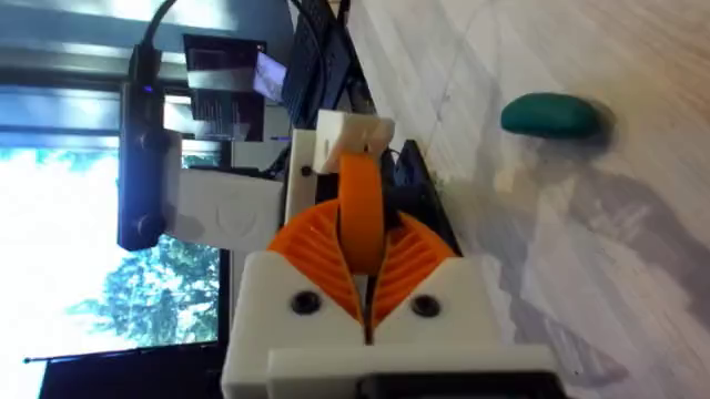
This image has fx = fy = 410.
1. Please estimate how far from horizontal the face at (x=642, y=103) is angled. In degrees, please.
0°.
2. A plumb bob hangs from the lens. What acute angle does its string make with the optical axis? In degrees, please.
73°.
